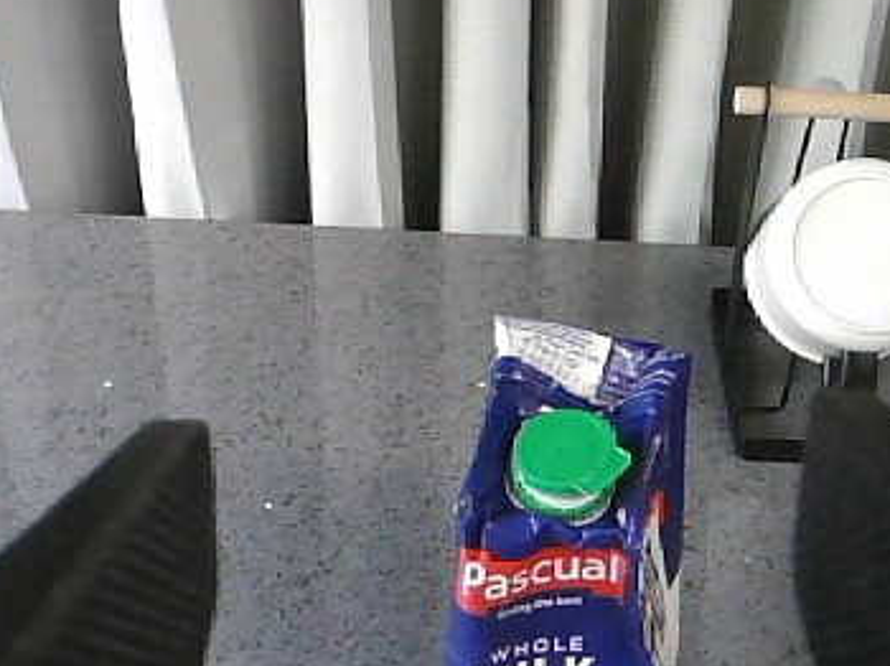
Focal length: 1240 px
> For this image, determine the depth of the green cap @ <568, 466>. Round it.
35 centimetres
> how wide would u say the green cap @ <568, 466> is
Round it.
3 centimetres
